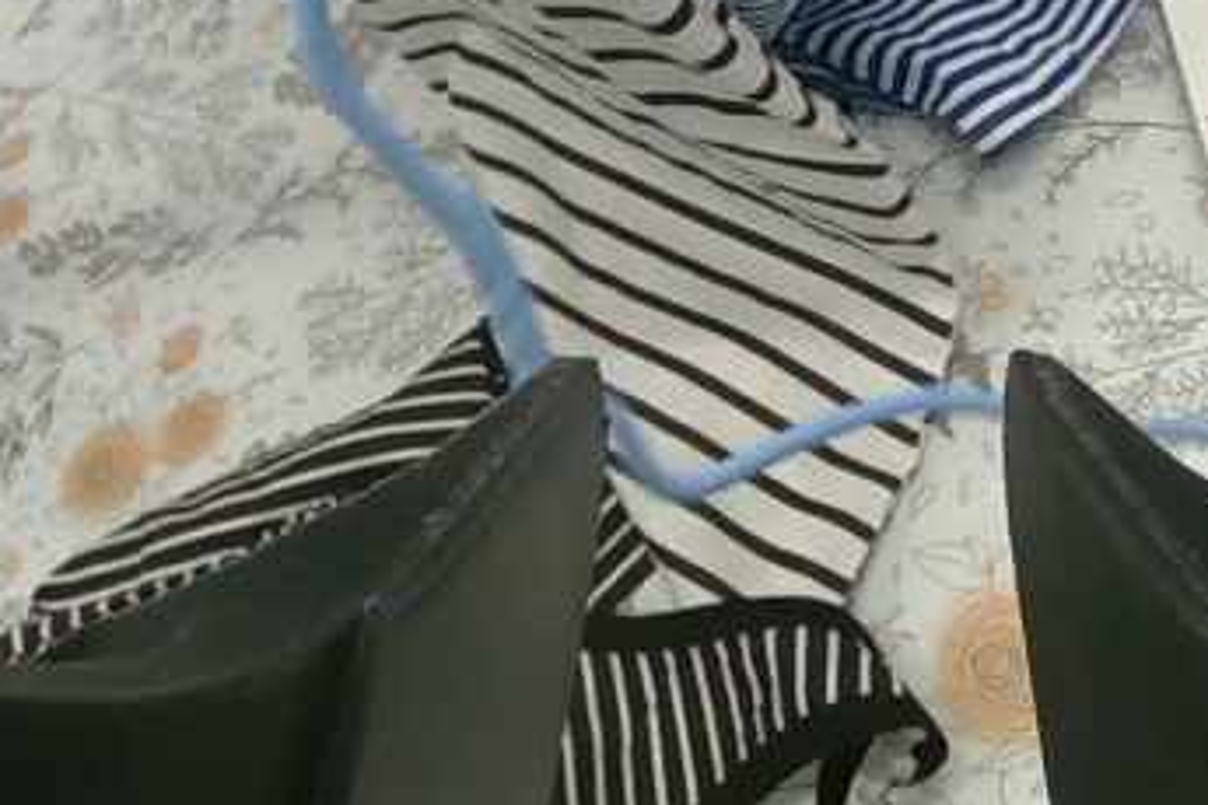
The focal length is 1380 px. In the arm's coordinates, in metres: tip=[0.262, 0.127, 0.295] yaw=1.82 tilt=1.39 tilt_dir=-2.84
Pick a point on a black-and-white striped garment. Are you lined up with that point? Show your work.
Black-and-white striped garment: at (716, 243)
Spot straight below the gripper: (1126, 754)
Gap right in the image ≈ -0.121 m
Gap up in the image ≈ 0.172 m
Image right, in the arm's axes = (cos(yaw), sin(yaw)) = (cos(1.82), sin(1.82)) = (-0.247, 0.969)
Image up, in the arm's axes = (-sin(yaw), cos(yaw)) = (-0.969, -0.247)
Move = gap right · image right + gap up · image up = -0.121 · (-0.247, 0.969) + 0.172 · (-0.969, -0.247) = (-0.137, -0.160) m
New position = tip + move = (0.262, 0.127) + (-0.137, -0.160) = (0.125, -0.033) m
Distance to move = √((-0.137)² + (-0.160)²) = 0.211 m
Lined up (within 0.02 m)? 0.211 ≥ 0.02, so no
